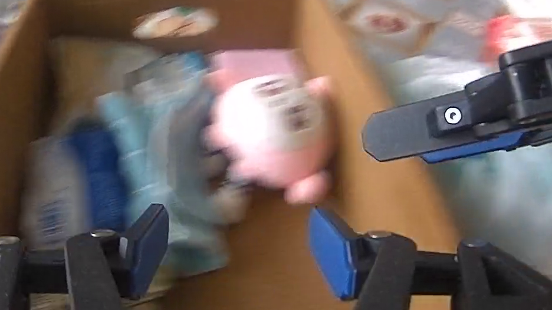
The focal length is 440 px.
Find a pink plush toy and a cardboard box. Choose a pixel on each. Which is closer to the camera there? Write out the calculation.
Pink plush toy: at (272, 127), depth ≈ 33.3 cm
Cardboard box: at (272, 287), depth ≈ 29.7 cm
Compare the depths: 29.7 < 33.3
Answer: cardboard box
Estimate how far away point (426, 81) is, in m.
0.337
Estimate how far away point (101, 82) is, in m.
0.407
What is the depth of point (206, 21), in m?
0.465
